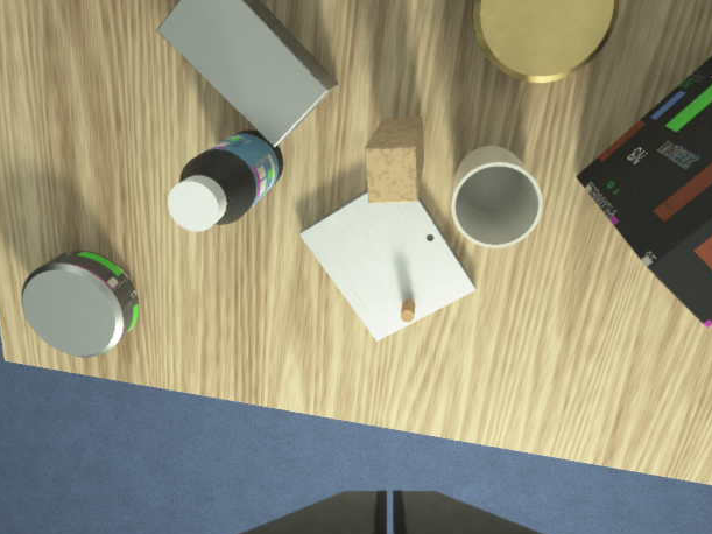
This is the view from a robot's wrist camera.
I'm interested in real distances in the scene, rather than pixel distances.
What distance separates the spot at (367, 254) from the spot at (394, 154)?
About 0.14 m.
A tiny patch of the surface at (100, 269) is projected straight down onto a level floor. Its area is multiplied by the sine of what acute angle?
About 0°.
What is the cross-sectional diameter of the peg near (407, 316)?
About 0.01 m.
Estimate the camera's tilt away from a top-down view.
About 25°.
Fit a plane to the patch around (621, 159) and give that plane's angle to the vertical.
About 0°.
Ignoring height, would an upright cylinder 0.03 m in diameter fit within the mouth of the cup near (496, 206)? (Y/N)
Y.
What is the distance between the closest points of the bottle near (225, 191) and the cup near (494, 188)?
About 0.12 m.
